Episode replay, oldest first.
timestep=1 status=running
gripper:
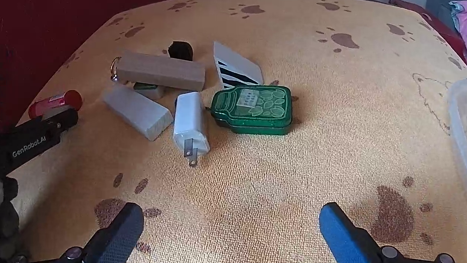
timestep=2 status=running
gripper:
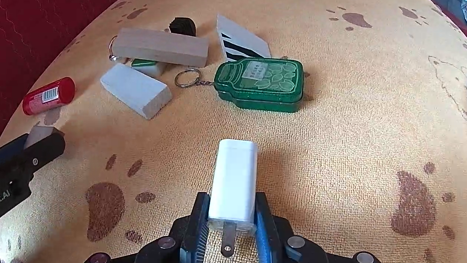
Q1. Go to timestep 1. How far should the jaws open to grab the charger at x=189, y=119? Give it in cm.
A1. 2.3

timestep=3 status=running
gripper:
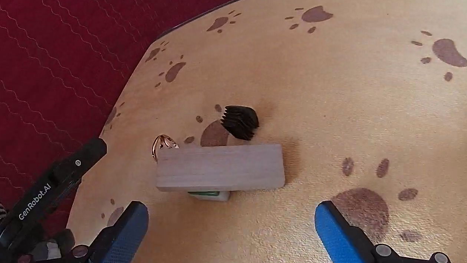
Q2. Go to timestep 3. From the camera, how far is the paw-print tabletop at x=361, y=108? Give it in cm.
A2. 15.5

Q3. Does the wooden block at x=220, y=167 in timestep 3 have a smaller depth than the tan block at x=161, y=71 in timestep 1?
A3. yes

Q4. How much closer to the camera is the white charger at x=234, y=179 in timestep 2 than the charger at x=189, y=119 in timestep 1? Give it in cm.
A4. 5.6

